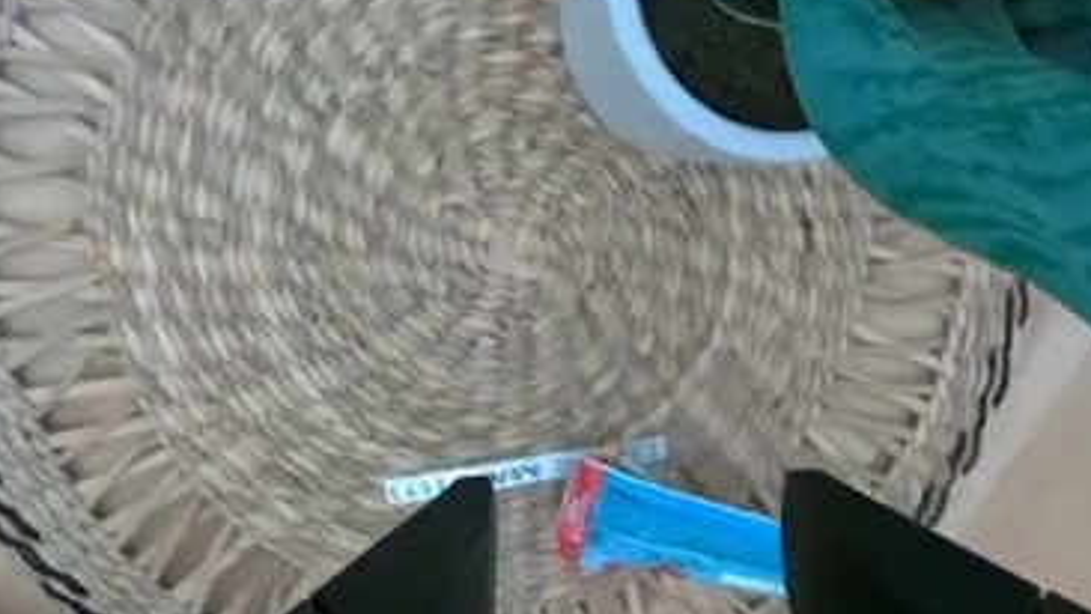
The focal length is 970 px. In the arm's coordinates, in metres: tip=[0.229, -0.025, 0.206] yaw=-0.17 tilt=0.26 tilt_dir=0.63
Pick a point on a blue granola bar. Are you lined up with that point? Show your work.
Blue granola bar: at (669, 529)
Going straight down, the gripper lands at: (462, 289)
Error right in the picture ≈ 0.063 m
Error up in the picture ≈ -0.075 m
Picture right, in the arm's axes = (cos(yaw), sin(yaw)) = (cos(-0.17), sin(-0.17)) = (0.986, -0.169)
Picture up, in the arm's axes = (-sin(yaw), cos(yaw)) = (0.169, 0.986)
Move = error right * picture right + error up * picture up = 0.063 * (0.986, -0.169) + (-0.075) * (0.169, 0.986) = (0.049, -0.085) m
Target = tip + move = (0.229, -0.025) + (0.049, -0.085) = (0.278, -0.110) m
Distance to move = sqrt(0.049^2 + (-0.085)^2) = 0.098 m
Lined up (within 0.02 m)? 0.098 >= 0.02, so no
